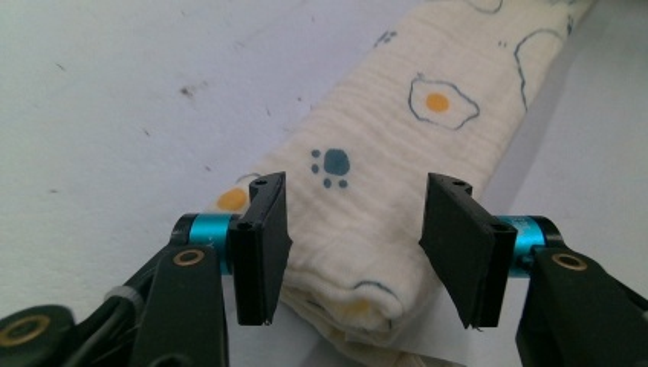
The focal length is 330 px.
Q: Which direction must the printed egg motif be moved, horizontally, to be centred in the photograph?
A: Left
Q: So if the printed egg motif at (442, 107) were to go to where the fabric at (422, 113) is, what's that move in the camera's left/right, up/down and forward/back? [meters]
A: 0.010 m to the left, 0.003 m down, 0.003 m back
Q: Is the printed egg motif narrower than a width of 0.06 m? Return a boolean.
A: True
